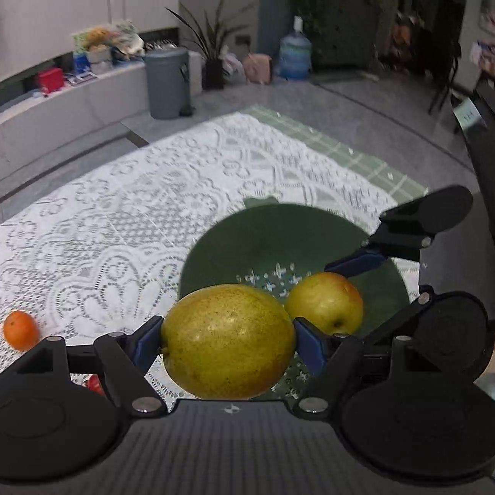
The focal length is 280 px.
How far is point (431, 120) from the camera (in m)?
1.882
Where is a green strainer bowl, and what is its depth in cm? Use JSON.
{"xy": [268, 236], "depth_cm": 28.2}
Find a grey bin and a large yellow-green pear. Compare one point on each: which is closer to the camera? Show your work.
Grey bin: at (167, 82), depth ~ 129.4 cm
Large yellow-green pear: at (228, 341), depth ~ 11.3 cm
Comparison: 11.3 < 129.4
Answer: large yellow-green pear
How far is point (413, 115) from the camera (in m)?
1.851
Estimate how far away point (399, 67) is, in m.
3.170
